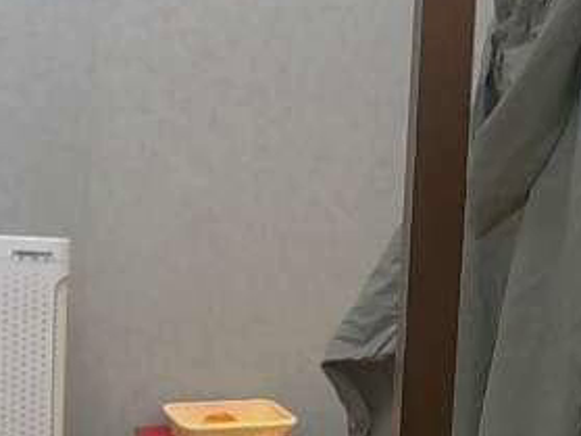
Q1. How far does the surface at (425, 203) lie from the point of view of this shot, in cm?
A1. 52.2 centimeters

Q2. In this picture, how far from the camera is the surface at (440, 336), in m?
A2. 0.503 meters

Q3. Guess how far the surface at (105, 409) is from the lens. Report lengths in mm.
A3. 1826 millimeters

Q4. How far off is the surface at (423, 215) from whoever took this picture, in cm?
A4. 52.1 centimeters

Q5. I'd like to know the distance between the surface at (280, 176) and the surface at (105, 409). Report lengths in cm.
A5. 76.7 centimeters

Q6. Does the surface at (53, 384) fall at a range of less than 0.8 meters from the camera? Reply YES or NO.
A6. NO

